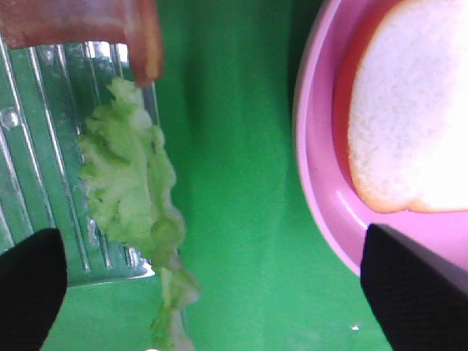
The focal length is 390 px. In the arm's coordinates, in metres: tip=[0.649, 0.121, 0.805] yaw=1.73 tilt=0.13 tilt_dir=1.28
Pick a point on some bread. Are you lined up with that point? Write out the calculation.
Bread: pixel (407, 93)
Spot straight below the gripper: (194, 156)
Offset right in the image ≈ 0.081 m
Offset up in the image ≈ 0.038 m
Image right, in the arm's axes = (cos(yaw), sin(yaw)) = (cos(1.73), sin(1.73)) = (-0.159, 0.987)
Image up, in the arm's axes = (-sin(yaw), cos(yaw)) = (-0.987, -0.159)
Move = offset right · image right + offset up · image up = 0.081 · (-0.159, 0.987) + 0.038 · (-0.987, -0.159) = (-0.050, 0.074) m
New position = tip + move = (0.649, 0.121) + (-0.050, 0.074) = (0.599, 0.195) m
Distance to move = √((-0.050)² + 0.074²) = 0.089 m
Lined up (within 0.02 m)? 0.089 ≥ 0.02, so no
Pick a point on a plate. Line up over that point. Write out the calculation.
Plate: pixel (342, 216)
Spot straight below the gripper: (194, 156)
Offset right in the image ≈ 0.069 m
Offset up in the image ≈ -0.024 m
Image right, in the arm's axes = (cos(yaw), sin(yaw)) = (cos(1.73), sin(1.73)) = (-0.159, 0.987)
Image up, in the arm's axes = (-sin(yaw), cos(yaw)) = (-0.987, -0.159)
Move = offset right · image right + offset up · image up = 0.069 · (-0.159, 0.987) + (-0.024) · (-0.987, -0.159) = (0.013, 0.072) m
New position = tip + move = (0.649, 0.121) + (0.013, 0.072) = (0.662, 0.193) m
Distance to move = √(0.013² + 0.072²) = 0.073 m
Lined up already (within 0.02 m)? 0.073 ≥ 0.02, so no
